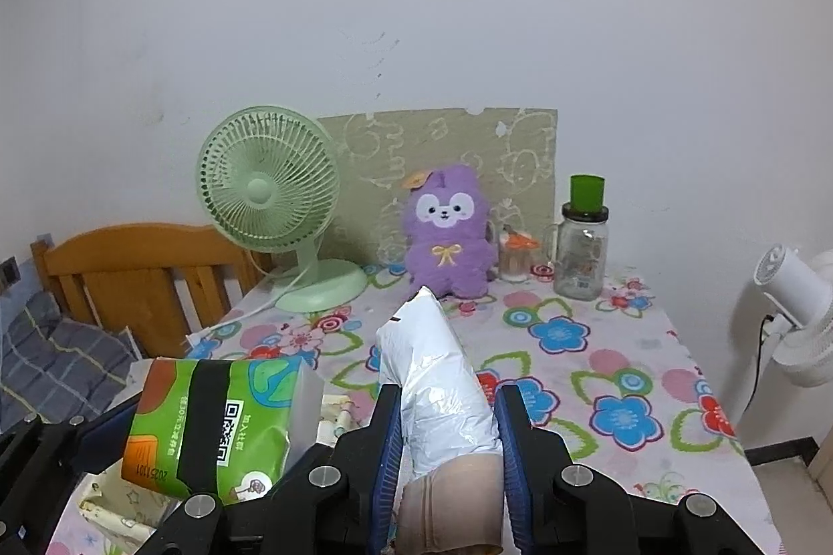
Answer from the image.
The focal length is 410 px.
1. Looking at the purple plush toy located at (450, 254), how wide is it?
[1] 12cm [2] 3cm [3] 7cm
[1]
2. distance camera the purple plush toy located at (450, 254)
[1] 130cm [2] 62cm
[2]
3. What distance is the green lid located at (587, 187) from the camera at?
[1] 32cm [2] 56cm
[2]
